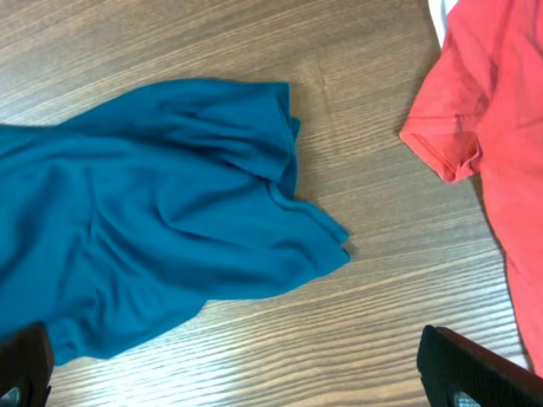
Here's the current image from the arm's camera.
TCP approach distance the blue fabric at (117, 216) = 267 mm
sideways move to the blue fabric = left 126 mm
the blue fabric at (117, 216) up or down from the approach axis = down
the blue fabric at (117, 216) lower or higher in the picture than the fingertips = higher
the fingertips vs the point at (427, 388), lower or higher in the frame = higher
